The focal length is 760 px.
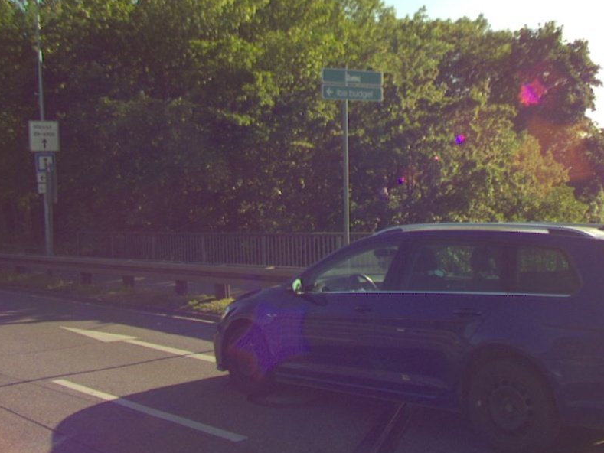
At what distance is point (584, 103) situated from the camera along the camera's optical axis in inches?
1908

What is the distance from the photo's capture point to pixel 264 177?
24.5 m

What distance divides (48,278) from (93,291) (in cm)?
570

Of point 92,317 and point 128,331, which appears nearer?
point 128,331

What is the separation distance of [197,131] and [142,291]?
8224mm

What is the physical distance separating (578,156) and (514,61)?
31.2ft

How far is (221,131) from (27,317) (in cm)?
946

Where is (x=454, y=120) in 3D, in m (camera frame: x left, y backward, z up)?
(-3.91, -19.33, 2.63)

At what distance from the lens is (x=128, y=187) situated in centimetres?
2540

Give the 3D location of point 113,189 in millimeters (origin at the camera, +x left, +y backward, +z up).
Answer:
(6023, -24687, 1156)

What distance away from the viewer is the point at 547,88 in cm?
5028

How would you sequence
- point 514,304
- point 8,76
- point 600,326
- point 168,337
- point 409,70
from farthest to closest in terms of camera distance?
1. point 8,76
2. point 409,70
3. point 168,337
4. point 514,304
5. point 600,326

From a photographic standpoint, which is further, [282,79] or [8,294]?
[282,79]

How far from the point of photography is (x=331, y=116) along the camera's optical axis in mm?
19573

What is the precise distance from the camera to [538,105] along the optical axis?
4970cm

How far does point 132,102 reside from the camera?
22659 millimetres

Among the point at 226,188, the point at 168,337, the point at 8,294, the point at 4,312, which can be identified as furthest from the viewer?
the point at 226,188

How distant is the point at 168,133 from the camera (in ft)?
71.8

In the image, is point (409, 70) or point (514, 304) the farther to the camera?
point (409, 70)

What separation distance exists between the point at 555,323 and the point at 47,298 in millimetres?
13997

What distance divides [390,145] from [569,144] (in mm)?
33878

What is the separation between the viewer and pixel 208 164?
1976cm

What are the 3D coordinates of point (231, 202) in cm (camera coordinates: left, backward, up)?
(197, -2161, 67)
